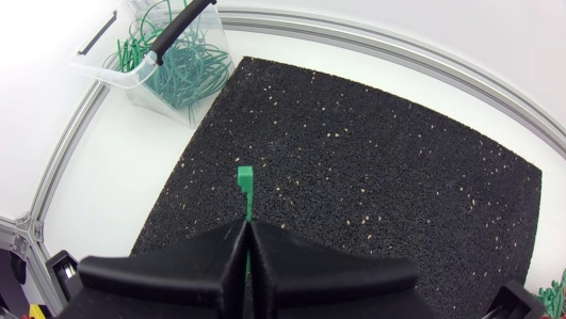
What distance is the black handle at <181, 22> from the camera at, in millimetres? 230 mm
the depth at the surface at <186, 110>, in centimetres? 34.8 cm
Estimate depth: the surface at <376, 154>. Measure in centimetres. 30.6 cm
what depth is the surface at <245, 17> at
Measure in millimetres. 427 mm
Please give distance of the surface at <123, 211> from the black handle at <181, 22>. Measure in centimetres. 32.2 cm
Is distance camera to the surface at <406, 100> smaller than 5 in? no
